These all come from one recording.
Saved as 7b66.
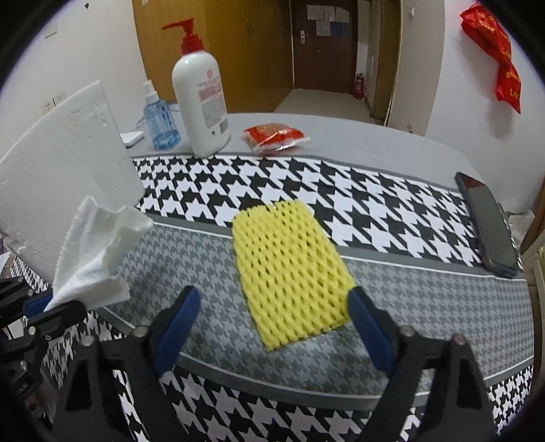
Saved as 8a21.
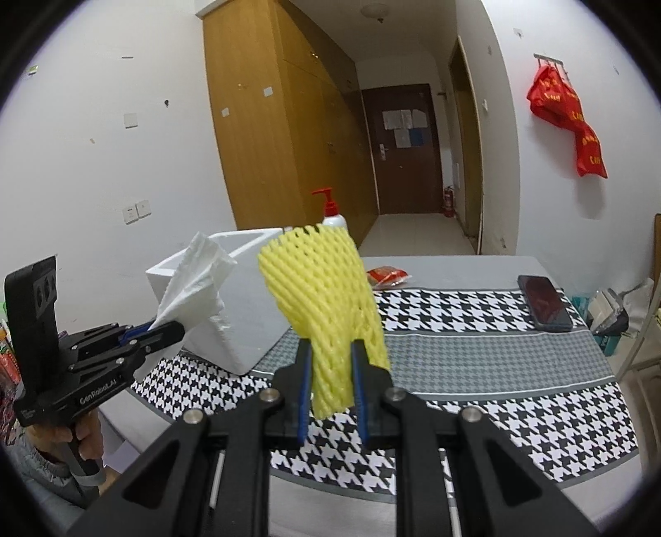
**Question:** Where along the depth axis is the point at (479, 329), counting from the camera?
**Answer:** 32.8 centimeters

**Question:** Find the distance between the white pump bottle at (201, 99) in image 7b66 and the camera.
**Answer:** 20.3 centimeters

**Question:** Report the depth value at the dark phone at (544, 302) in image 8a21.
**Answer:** 31.6 centimeters

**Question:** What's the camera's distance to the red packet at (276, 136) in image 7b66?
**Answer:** 23.9 centimeters

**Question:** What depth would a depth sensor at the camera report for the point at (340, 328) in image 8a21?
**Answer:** 11.4 centimeters

